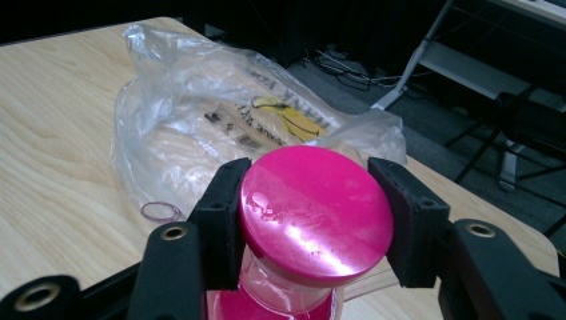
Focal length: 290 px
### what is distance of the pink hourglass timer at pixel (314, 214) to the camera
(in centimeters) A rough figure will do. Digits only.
7

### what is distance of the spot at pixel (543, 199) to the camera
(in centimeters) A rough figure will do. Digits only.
149

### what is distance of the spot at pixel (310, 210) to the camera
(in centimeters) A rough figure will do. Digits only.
8

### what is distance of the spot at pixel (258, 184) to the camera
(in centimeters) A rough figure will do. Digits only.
8

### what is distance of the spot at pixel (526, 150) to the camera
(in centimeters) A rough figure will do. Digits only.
166

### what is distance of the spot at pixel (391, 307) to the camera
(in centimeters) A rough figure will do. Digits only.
29

